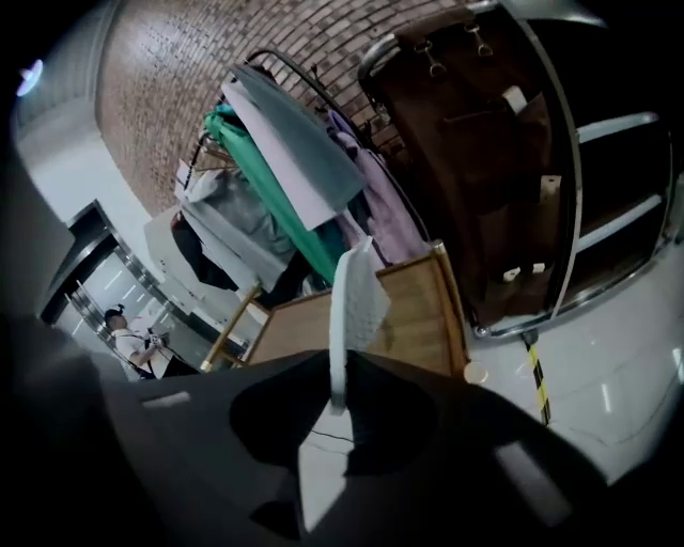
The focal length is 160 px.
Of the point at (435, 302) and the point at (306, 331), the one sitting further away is the point at (306, 331).
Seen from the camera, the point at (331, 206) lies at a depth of 37 centimeters.
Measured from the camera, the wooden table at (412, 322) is 27 centimeters away.
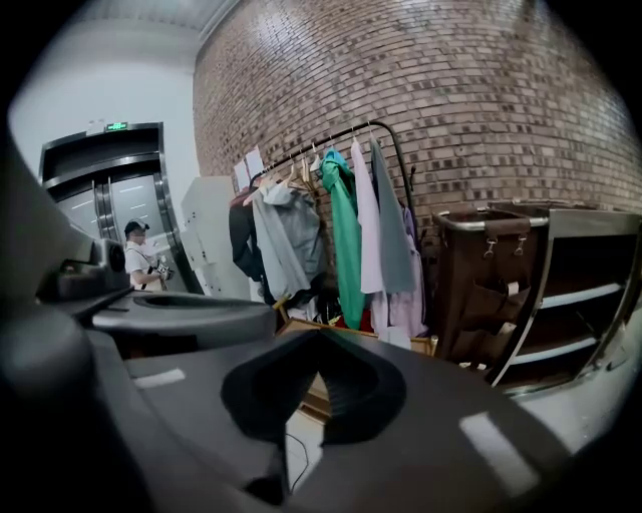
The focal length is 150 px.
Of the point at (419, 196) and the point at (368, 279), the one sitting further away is the point at (419, 196).
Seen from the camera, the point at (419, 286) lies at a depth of 56 centimeters.
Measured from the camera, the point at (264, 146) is 106 centimeters away.
